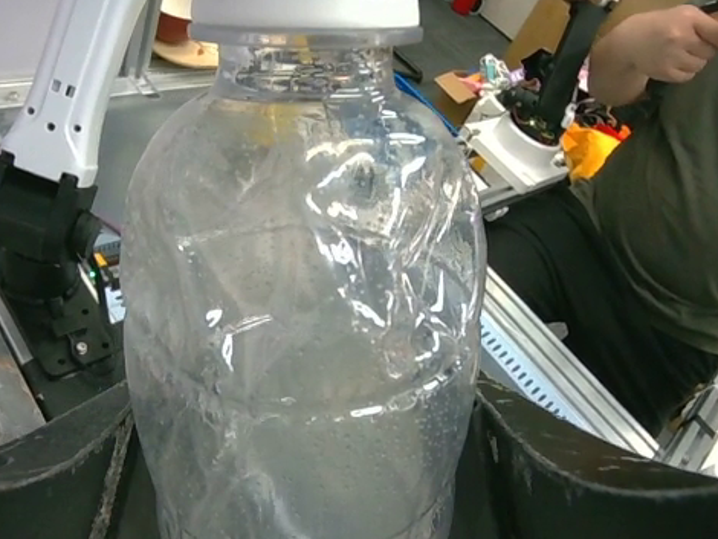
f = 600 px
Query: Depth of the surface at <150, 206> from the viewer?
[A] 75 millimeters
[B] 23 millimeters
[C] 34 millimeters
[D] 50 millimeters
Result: A
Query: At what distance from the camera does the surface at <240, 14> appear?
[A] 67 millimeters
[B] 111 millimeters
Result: A
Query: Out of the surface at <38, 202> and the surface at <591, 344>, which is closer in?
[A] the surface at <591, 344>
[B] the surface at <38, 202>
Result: B
